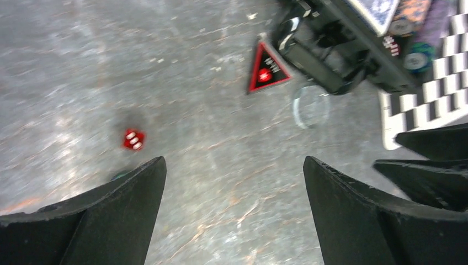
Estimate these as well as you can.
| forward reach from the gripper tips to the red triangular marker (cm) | 15.2 |
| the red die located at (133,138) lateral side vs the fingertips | left |
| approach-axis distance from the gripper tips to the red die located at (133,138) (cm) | 5.3 |
